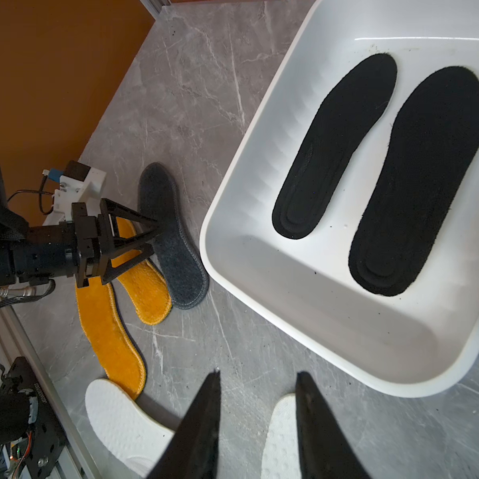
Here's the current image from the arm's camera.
Need to know how long the black insole at (355, 103) is before moving on. Reply in plain English.
=> Around 24 cm long.
